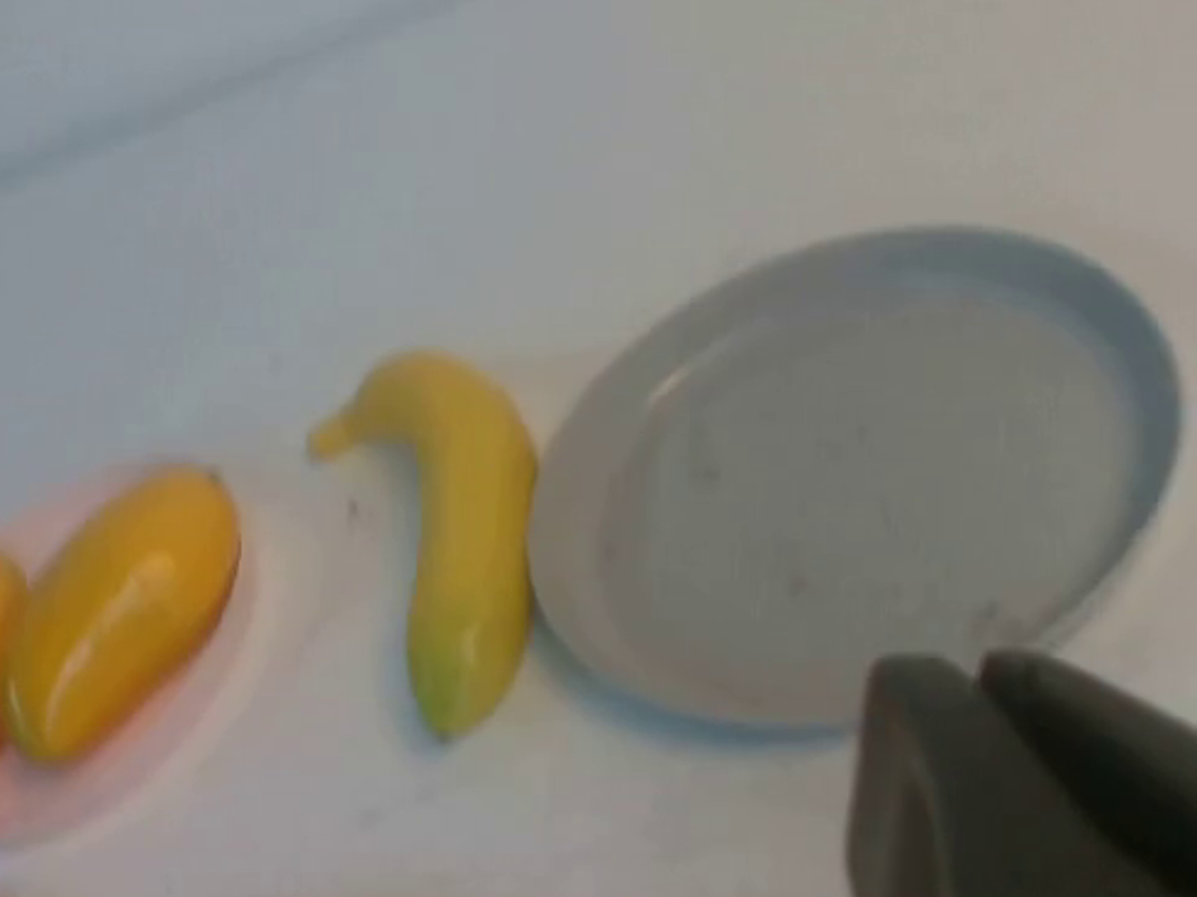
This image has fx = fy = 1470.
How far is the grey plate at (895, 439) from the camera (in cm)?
41.6
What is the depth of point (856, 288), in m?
0.495
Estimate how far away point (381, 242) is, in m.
0.722
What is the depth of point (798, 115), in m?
0.599
